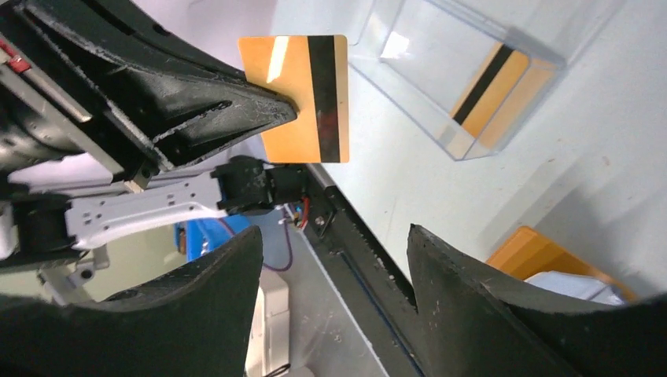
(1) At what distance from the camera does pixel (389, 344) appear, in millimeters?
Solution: 462 mm.
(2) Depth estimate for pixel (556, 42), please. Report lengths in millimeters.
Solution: 267 mm.
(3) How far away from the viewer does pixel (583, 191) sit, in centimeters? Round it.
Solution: 26 cm.
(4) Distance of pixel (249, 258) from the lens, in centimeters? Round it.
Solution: 12 cm.
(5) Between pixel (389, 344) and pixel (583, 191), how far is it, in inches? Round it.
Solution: 12 in.
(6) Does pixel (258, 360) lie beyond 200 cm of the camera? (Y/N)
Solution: N.
